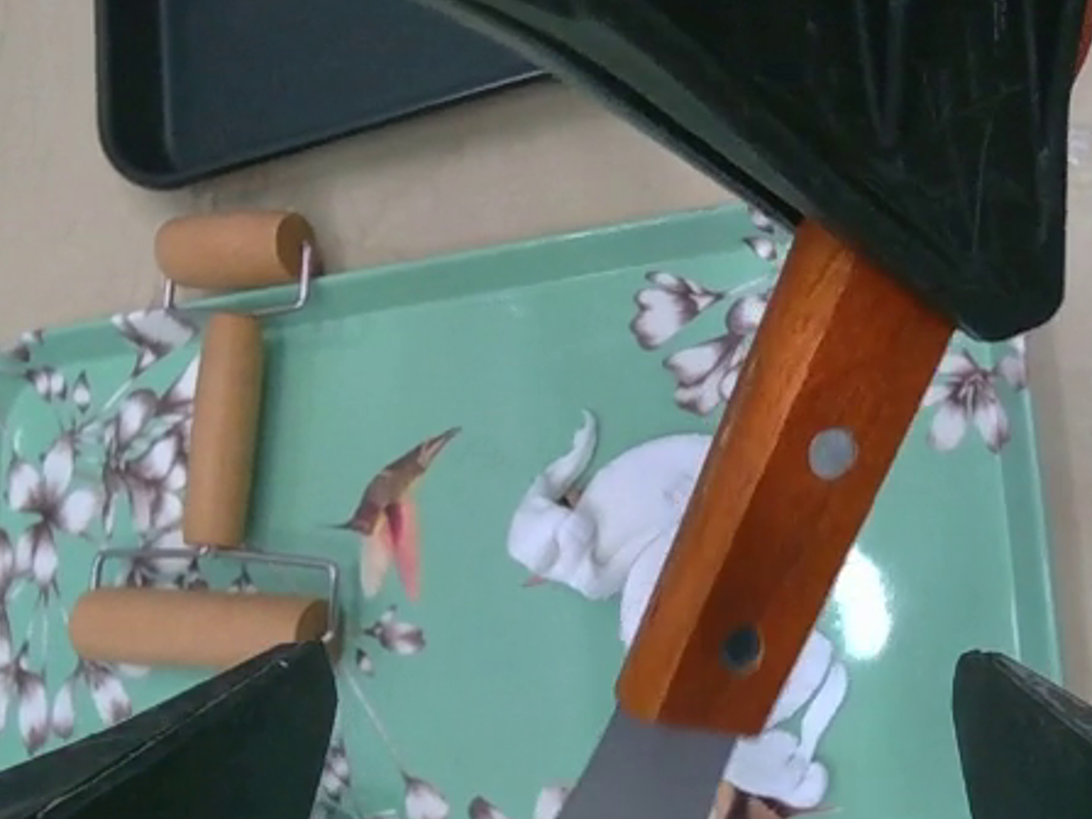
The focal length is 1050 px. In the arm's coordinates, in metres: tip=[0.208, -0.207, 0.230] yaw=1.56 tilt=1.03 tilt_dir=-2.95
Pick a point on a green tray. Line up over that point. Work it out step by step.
Green tray: at (502, 321)
Spot straight below the gripper: (638, 685)
Error right in the image ~ -0.137 m
Error up in the image ~ 0.138 m
Image right, in the arm's axes = (cos(yaw), sin(yaw)) = (cos(1.56), sin(1.56)) = (0.011, 1.000)
Image up, in the arm's axes = (-sin(yaw), cos(yaw)) = (-1.000, 0.011)
Move = error right * image right + error up * image up = -0.137 * (0.011, 1.000) + 0.138 * (-1.000, 0.011) = (-0.140, -0.135) m
Target = tip + move = (0.208, -0.207) + (-0.140, -0.135) = (0.068, -0.342) m
Length of the move = sqrt((-0.140)**2 + (-0.135)**2) = 0.194 m
Already lined up (within 0.02 m)? 0.194 >= 0.02, so no
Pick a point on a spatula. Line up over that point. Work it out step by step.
Spatula: at (780, 492)
Spot straight below the gripper: (638, 685)
Error right in the image ~ 0.023 m
Error up in the image ~ 0.024 m
Image right, in the arm's axes = (cos(yaw), sin(yaw)) = (cos(1.56), sin(1.56)) = (0.011, 1.000)
Image up, in the arm's axes = (-sin(yaw), cos(yaw)) = (-1.000, 0.011)
Move = error right * image right + error up * image up = 0.023 * (0.011, 1.000) + 0.024 * (-1.000, 0.011) = (-0.024, 0.023) m
Target = tip + move = (0.208, -0.207) + (-0.024, 0.023) = (0.184, -0.184) m
Length of the move = sqrt((-0.024)**2 + 0.023**2) = 0.033 m
Already lined up (within 0.02 m)? 0.033 >= 0.02, so no
